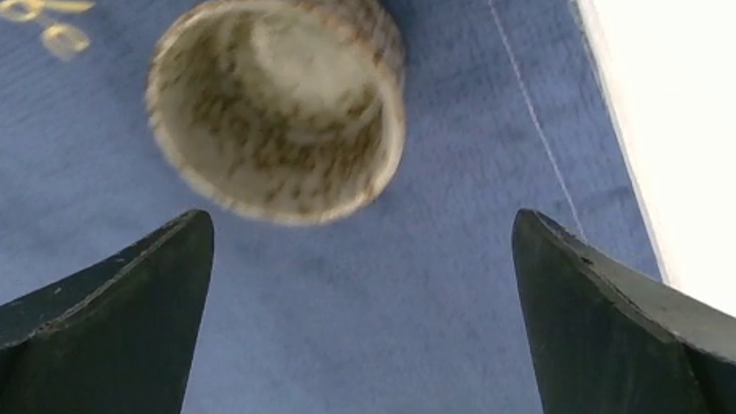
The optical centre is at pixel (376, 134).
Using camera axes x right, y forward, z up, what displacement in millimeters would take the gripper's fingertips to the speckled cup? (-30, 59, 30)
